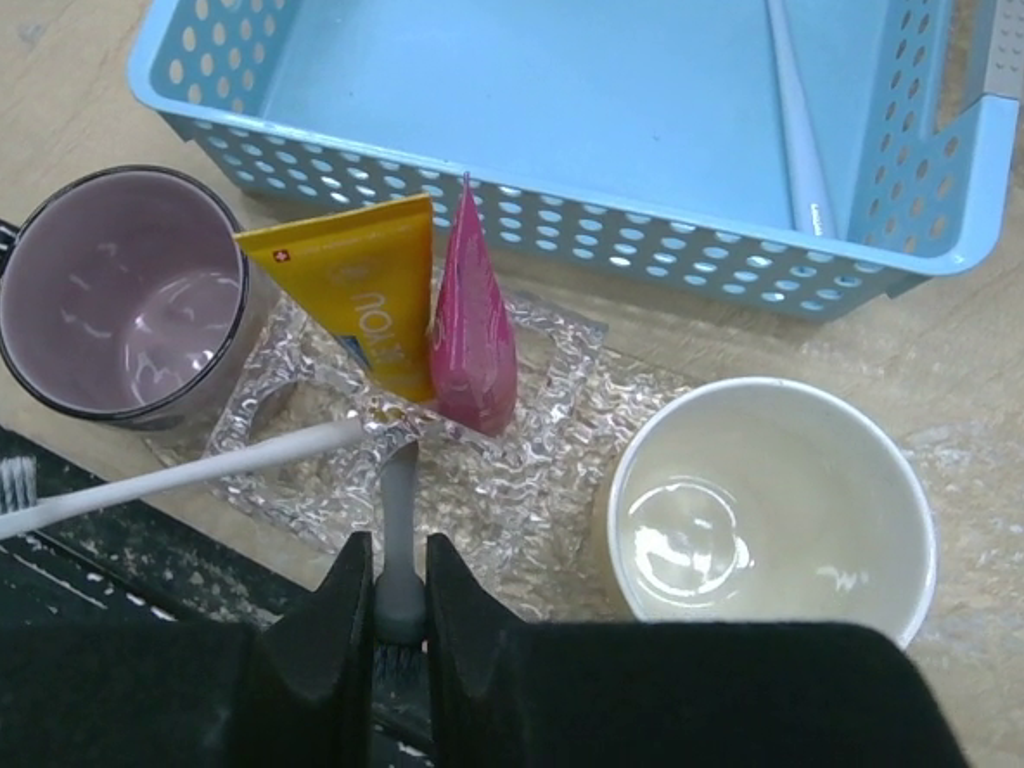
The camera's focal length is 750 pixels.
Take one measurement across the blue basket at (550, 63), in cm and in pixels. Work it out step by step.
Physical size ≈ 28.5 cm
Edge pixels: (175, 128), (1014, 128)
Apparent size = 1014 − 175 = 839 px
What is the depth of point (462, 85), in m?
0.35
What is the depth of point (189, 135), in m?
0.29
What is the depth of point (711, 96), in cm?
33.3
